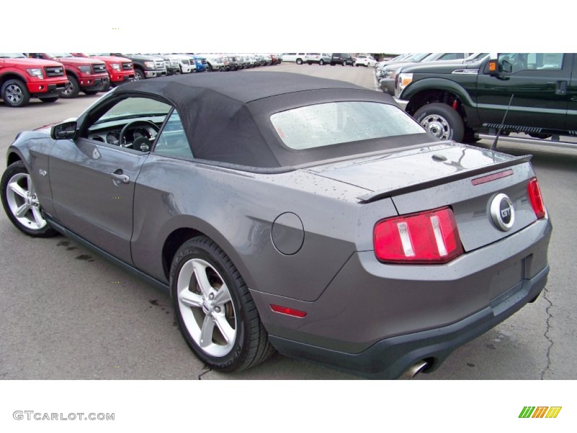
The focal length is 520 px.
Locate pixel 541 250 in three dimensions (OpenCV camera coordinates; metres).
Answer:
(1.36, 0.18, 2.78)

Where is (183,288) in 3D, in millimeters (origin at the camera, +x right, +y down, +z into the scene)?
(-614, 423, 3012)

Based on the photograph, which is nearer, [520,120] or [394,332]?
[394,332]

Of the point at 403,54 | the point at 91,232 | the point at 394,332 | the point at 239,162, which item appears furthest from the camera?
the point at 403,54

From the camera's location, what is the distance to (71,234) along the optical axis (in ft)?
13.5

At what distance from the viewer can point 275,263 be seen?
2391 millimetres

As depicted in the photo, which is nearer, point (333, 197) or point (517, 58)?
point (333, 197)

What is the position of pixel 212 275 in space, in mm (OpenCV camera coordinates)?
(-428, 336, 2912)

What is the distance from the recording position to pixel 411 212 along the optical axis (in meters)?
2.22

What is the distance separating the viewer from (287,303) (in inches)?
94.3

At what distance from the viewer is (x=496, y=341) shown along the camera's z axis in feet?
10.4

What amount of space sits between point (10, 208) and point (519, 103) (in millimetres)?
6962

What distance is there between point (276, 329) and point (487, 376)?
1.25 metres

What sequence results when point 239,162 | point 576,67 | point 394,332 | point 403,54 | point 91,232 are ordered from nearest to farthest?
1. point 394,332
2. point 239,162
3. point 91,232
4. point 576,67
5. point 403,54

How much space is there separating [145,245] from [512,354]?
7.62 feet

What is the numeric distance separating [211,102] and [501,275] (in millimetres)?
1899

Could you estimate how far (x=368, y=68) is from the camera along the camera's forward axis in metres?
48.4

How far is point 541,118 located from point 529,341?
5437 mm

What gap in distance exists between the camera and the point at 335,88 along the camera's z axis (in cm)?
346

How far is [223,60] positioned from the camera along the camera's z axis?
34188 millimetres

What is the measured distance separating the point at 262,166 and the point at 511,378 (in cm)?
179

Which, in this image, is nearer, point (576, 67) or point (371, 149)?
point (371, 149)

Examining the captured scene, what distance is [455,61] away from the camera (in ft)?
28.5
